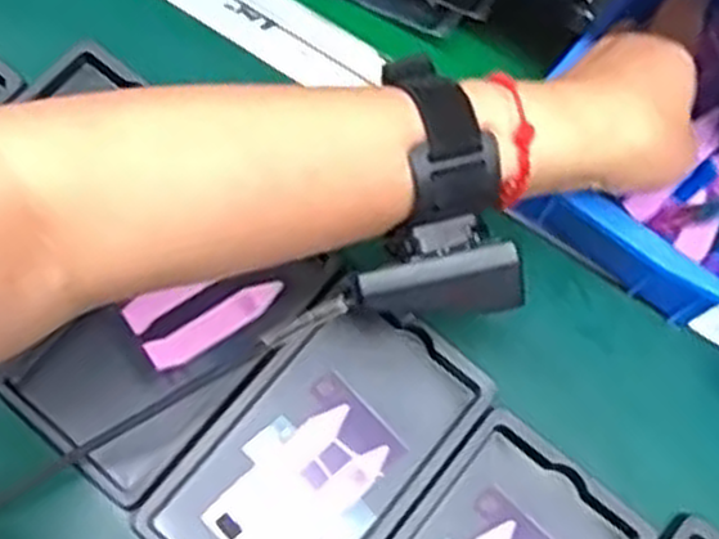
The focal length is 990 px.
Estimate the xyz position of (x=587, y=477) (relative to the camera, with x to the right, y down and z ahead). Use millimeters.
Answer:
(104, 95, 464)

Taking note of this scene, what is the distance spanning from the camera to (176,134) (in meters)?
0.339

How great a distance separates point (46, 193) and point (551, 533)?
28.2 centimetres

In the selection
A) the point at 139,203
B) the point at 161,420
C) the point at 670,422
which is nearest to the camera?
the point at 139,203

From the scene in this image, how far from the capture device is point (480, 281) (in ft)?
1.351

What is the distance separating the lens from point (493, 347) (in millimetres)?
485

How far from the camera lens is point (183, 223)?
1.149ft

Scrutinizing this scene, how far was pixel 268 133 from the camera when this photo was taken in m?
0.351

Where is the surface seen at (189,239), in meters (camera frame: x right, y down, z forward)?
(-0.062, -0.011, 0.357)

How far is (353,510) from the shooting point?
46.3 centimetres

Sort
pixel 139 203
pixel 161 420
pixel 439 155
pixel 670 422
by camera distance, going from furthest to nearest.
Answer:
pixel 670 422 > pixel 161 420 > pixel 439 155 > pixel 139 203

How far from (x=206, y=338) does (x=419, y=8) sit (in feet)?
0.704

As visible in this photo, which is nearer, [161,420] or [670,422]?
[161,420]

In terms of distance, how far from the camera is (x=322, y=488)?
465 mm

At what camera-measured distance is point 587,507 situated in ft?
1.546

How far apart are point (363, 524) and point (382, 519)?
0.011m

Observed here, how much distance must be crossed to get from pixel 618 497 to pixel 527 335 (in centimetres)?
8.5

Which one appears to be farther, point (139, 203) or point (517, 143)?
point (517, 143)

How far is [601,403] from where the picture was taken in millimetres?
492

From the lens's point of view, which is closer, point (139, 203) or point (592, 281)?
point (139, 203)

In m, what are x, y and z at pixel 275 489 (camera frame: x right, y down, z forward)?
(-0.039, 0.102, 0.462)

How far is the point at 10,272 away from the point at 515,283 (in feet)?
0.662

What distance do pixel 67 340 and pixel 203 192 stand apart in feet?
0.532
